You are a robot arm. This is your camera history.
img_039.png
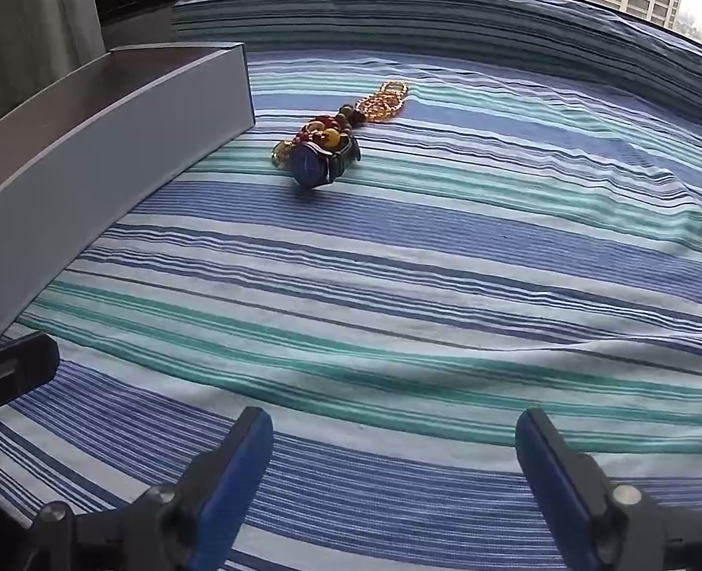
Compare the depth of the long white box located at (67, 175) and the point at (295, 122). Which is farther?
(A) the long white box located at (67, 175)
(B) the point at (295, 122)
B
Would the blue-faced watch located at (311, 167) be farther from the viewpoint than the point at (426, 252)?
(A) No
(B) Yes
B
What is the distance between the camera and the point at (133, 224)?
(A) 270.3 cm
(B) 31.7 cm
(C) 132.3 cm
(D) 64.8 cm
B
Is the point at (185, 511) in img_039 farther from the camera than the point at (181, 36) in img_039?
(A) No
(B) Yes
A
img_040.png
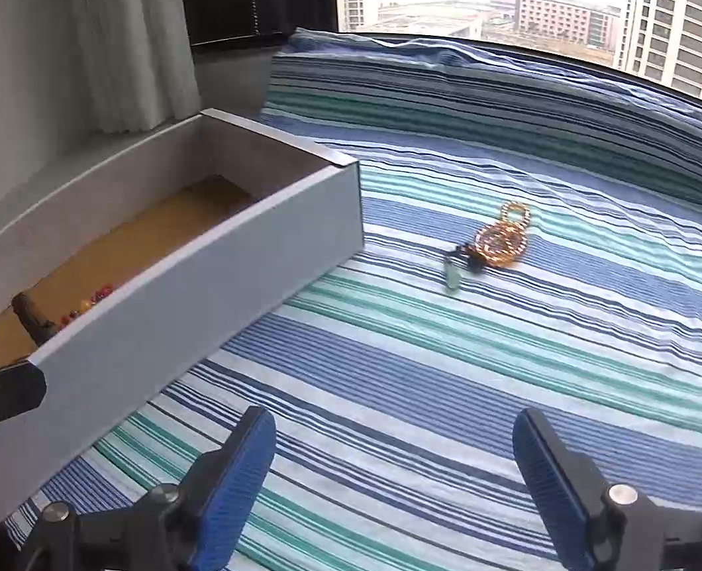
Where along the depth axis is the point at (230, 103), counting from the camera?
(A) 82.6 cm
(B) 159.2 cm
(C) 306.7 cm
A
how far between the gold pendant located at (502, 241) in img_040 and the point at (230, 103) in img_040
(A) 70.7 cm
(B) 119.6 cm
A
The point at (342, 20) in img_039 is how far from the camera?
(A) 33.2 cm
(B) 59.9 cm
B
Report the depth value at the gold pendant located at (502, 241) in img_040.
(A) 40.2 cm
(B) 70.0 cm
A
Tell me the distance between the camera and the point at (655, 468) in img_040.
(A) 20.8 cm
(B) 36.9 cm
A
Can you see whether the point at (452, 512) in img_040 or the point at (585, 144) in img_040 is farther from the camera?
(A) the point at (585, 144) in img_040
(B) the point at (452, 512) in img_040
A
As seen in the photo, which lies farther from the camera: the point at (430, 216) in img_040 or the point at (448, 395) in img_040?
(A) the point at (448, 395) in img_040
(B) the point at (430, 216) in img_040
B
